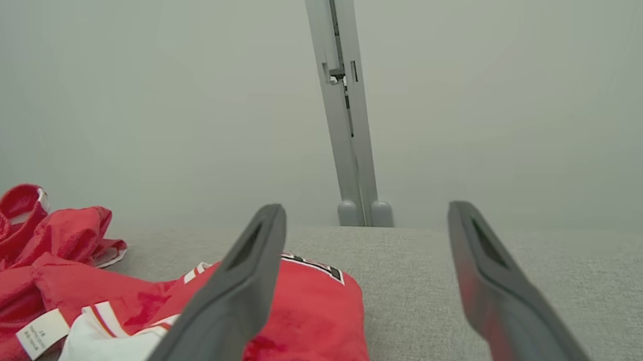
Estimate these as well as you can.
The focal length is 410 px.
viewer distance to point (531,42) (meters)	0.583
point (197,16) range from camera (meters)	0.747
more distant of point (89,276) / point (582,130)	point (582,130)
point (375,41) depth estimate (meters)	0.660
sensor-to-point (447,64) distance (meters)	0.637
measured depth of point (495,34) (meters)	0.596
